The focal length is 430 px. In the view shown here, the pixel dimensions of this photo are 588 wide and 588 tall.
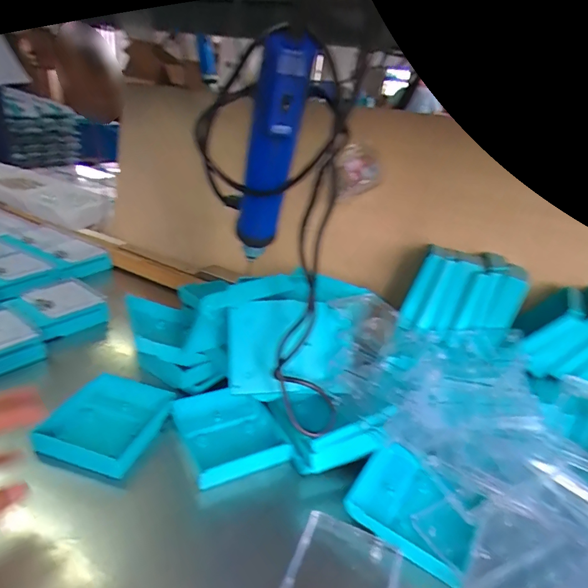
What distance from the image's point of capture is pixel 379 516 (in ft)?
1.354

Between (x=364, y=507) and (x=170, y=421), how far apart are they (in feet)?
0.784

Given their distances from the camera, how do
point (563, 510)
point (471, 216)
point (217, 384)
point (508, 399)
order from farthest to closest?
point (471, 216), point (217, 384), point (508, 399), point (563, 510)

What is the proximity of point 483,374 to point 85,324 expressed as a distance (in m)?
0.552

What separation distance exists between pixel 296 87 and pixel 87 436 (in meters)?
0.400

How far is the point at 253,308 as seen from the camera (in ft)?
1.541

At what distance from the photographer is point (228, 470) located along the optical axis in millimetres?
443

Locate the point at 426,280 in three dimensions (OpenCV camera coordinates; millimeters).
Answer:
(160, -16, 518)

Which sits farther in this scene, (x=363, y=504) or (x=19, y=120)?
(x=19, y=120)

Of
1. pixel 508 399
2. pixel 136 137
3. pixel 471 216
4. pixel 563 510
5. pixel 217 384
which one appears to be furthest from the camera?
pixel 136 137

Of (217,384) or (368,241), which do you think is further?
(368,241)

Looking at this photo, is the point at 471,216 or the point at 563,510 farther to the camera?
the point at 471,216

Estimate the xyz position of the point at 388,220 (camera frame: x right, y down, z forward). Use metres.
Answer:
(0.141, -0.110, 0.643)

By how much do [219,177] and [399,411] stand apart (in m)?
0.298

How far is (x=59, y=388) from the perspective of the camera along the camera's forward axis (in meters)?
0.597

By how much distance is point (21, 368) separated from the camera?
56.0 centimetres

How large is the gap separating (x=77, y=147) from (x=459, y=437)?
8.842ft

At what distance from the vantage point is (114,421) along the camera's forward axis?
1.591 ft

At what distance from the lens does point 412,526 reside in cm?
41.0

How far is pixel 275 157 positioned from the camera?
34.9cm

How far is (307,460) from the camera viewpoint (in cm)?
43.4

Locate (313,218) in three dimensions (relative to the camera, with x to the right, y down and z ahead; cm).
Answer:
(1.6, -6.4, 36.7)

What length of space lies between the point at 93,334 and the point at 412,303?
1.551ft
